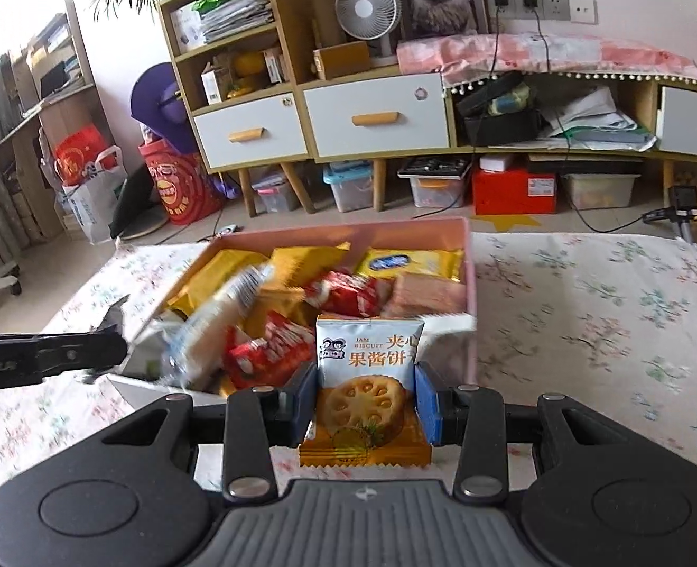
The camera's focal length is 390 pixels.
Operator: Between the pink box seen at (468, 292) and the spot at pixel (619, 103), how far is it in centimeters? Digits only.
Robot: 96.3
Operator: the spot at pixel (286, 46) vs the spot at pixel (579, 370), which is further away
Robot: spot at pixel (286, 46)
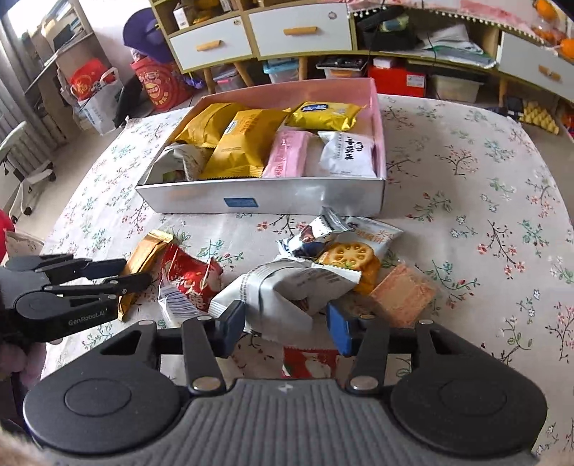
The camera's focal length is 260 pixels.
Operator: Between the gold bar seen at (144, 258) and the white snack pack seen at (287, 290), how far is it in centimeters? Digits only.
Robot: 16.8
Operator: the gold bar seen at (144, 258) vs the lotus-root chip pack seen at (351, 253), which is further away
Robot: gold bar
